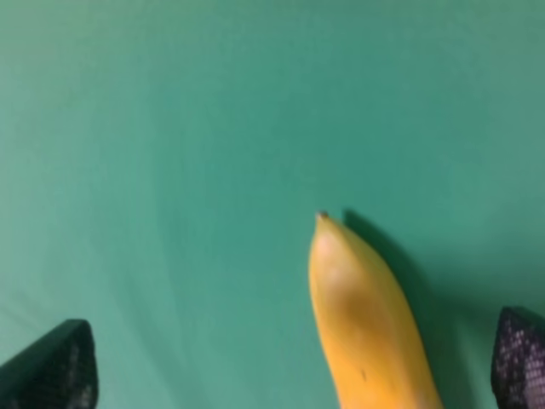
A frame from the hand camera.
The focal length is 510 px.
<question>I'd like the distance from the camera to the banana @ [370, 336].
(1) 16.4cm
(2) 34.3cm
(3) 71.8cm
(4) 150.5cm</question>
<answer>1</answer>
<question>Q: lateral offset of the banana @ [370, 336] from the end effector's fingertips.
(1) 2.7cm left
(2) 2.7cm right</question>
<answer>2</answer>
